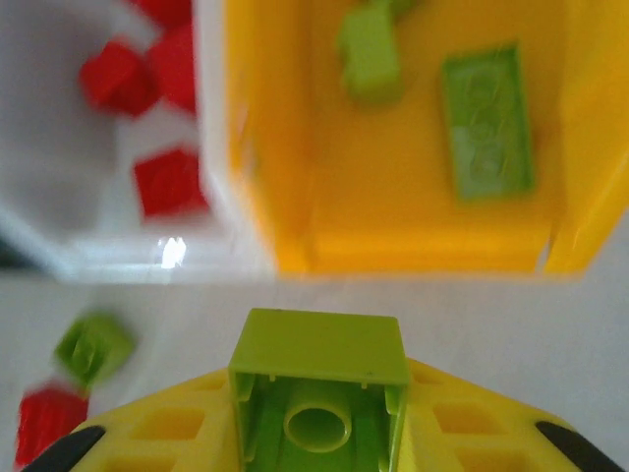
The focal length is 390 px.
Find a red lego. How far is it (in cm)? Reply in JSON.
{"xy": [116, 81], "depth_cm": 18.9}
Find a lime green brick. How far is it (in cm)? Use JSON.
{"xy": [368, 46], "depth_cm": 15.6}
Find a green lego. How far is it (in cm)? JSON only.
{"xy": [319, 381], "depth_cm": 7.7}
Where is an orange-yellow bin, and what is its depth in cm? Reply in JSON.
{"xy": [346, 184], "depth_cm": 19.2}
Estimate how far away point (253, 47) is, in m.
0.123
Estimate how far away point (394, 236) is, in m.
0.144
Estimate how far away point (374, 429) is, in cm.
7.9
